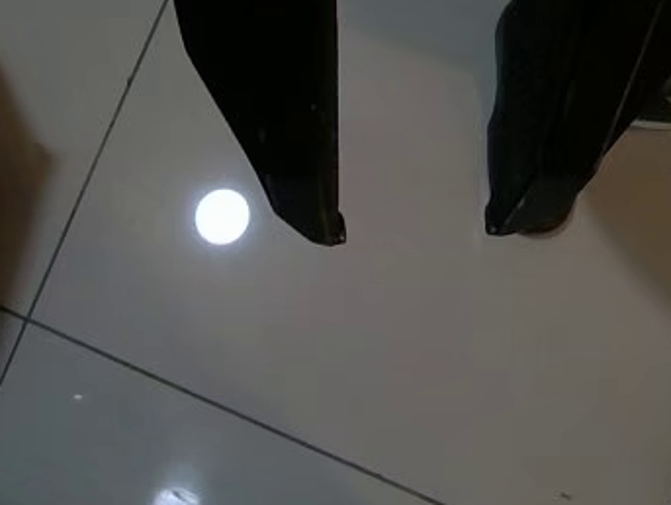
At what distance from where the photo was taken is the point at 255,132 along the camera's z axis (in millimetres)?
83

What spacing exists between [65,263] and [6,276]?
0.175ft

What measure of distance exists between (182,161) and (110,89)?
0.286 feet

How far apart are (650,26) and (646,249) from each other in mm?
583

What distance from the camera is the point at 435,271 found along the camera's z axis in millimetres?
626

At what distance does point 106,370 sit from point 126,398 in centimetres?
2.8

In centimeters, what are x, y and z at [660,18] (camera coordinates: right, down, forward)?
(2.9, -2.0, 6.9)

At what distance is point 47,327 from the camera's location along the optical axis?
65.3 cm

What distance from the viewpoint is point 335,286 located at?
2.078ft

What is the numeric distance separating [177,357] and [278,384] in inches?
3.47

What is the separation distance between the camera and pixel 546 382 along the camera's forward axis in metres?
0.613

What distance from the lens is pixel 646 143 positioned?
61.6cm

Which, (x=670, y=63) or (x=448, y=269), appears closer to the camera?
(x=670, y=63)

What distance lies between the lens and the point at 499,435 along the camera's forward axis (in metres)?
0.614

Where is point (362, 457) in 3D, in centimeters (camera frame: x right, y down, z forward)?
(2.2, 16.7, 62.1)

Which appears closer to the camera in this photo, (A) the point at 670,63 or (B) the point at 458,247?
(A) the point at 670,63

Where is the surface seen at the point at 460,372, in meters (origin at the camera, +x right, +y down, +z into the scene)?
(0.101, 0.098, 0.620)

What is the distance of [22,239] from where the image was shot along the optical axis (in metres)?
0.661

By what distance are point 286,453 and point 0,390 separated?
0.818ft

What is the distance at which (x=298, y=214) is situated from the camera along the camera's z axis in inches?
3.71
